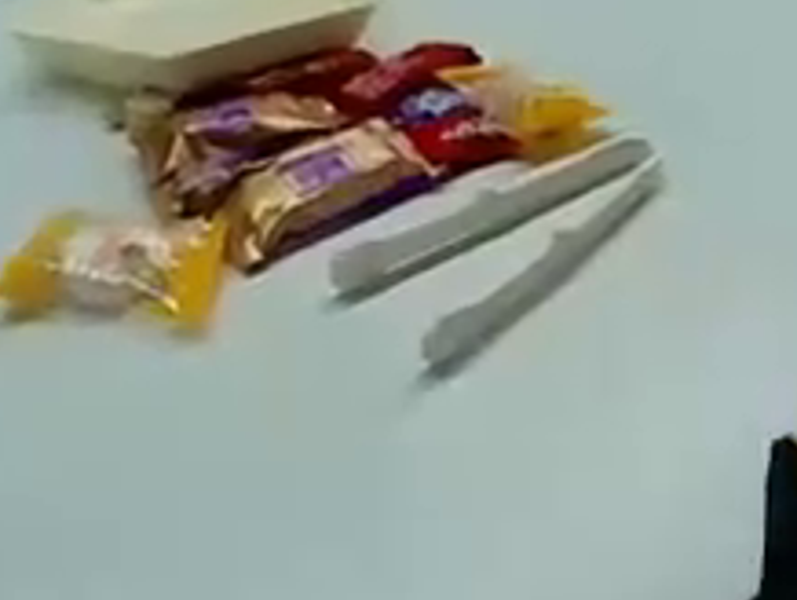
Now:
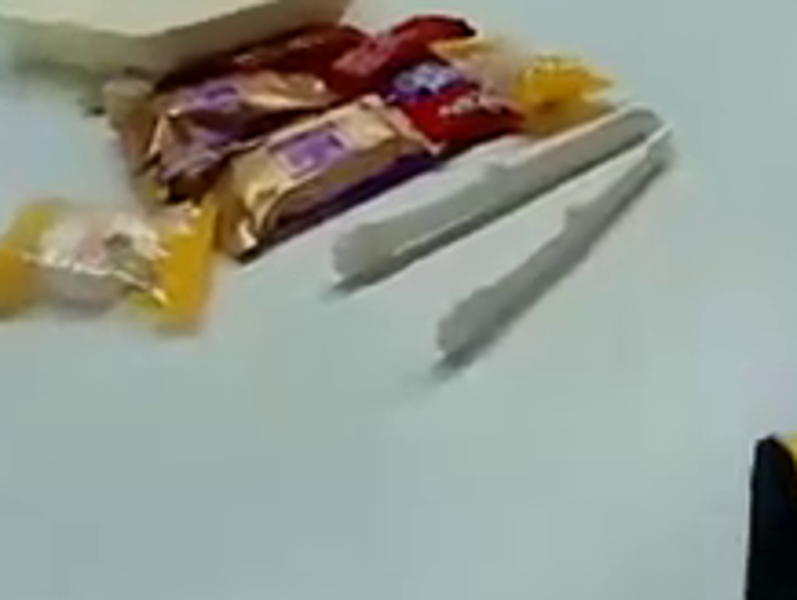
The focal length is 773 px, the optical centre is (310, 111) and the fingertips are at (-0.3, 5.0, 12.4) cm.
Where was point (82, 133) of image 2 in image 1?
[103, 147]
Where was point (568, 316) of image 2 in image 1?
[553, 334]
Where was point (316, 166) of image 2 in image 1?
[320, 185]
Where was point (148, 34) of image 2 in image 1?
[169, 56]
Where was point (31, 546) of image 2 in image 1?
[41, 533]
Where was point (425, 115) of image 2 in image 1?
[428, 138]
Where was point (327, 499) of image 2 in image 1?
[316, 495]
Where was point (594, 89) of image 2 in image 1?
[592, 117]
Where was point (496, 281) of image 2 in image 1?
[481, 299]
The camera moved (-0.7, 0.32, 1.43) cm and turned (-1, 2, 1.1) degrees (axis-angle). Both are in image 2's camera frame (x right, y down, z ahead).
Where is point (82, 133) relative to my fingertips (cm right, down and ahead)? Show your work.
Same point in image 1: (103, 147)
Lens distortion: small
Corrected for the turn = (103, 147) rotated by (1, -2, -1.1) degrees = (75, 138)
Shift in x = 75 − 82 = -7 px, too small to triangulate
Estimated depth ≈ 32.3 cm
Right of the camera ≈ -9.8 cm
Down from the camera ≈ 0.9 cm
Offset = (right, down, depth) − fingertips = (-9.8, 0.9, 32.3) − (-0.3, 5.0, 12.4) = (-9.5, -4.1, 19.9) cm
Between the fingers? no
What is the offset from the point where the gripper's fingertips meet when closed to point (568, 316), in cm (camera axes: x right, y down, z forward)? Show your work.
Same point in image 1: (553, 334)
Lens distortion: noticeable, but triangulation still works here
Corrected for the turn = (553, 334) rotated by (1, -2, -1.1) degrees = (527, 313)
Shift in x = 527 − 568 = -41 px
Pixels from centre = 527 − 310 = 217 px
Depth = (focal length × move right − pixels from centre × move ahead) ÷ shift = (773 × (-0.7) − 217 × 1.43) ÷ (-41) = (-541.1 − 310.31) ÷ (-41) = -851.41 ÷ (-41) = 20.8 cm
Right of the camera ≈ 7.4 cm
Down from the camera ≈ 5.9 cm
Offset = (right, down, depth) − fingertips = (7.4, 5.9, 20.8) − (-0.3, 5.0, 12.4) = (7.7, 0.9, 8.4) cm
Between the fingers? no
